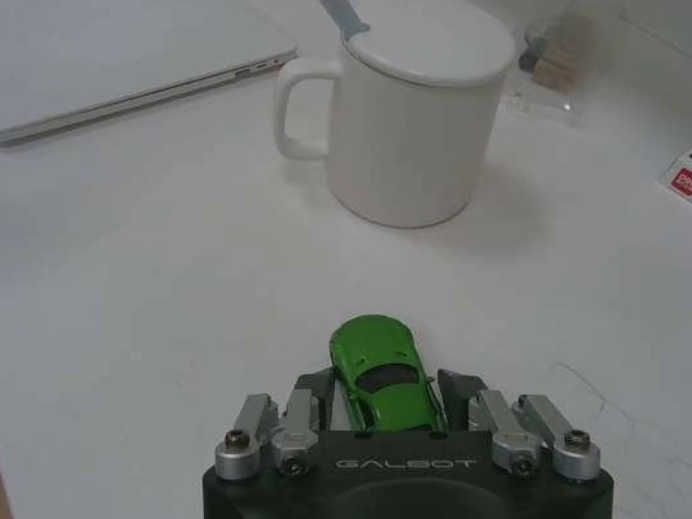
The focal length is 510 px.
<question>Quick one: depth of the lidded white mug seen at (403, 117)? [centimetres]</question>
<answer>23.8 centimetres</answer>
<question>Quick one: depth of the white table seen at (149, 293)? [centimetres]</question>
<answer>25.2 centimetres</answer>
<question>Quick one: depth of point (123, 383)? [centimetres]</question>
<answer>22.3 centimetres</answer>
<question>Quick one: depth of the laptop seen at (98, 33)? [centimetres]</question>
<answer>37.4 centimetres</answer>
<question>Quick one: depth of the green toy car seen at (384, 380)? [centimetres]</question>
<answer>20.5 centimetres</answer>
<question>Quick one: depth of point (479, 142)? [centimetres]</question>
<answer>26.4 centimetres</answer>
